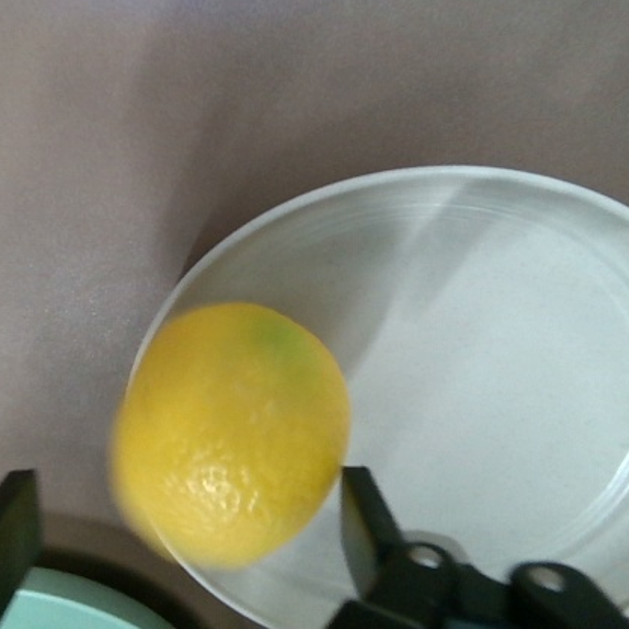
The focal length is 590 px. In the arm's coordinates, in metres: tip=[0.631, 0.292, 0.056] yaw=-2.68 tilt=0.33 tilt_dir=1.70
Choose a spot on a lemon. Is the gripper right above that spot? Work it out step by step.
Lemon: pixel (231, 432)
Where the gripper would land: (191, 481)
Gap right in the picture ≈ 0.012 m
Gap up in the picture ≈ 0.023 m
Picture right, in the arm's axes = (cos(yaw), sin(yaw)) = (cos(-2.68), sin(-2.68)) = (-0.895, -0.445)
Picture up, in the arm's axes = (-sin(yaw), cos(yaw)) = (0.445, -0.895)
Move = gap right × picture right + gap up × picture up = 0.012 × (-0.895, -0.445) + 0.023 × (0.445, -0.895) = (-0.001, -0.026) m
Goal = tip + move = (0.631, 0.292) + (-0.001, -0.026) = (0.630, 0.266) m
Distance to move = √((-0.001)² + (-0.026)²) = 0.026 m
Lined up (within 0.02 m)? 0.026 ≥ 0.02, so no
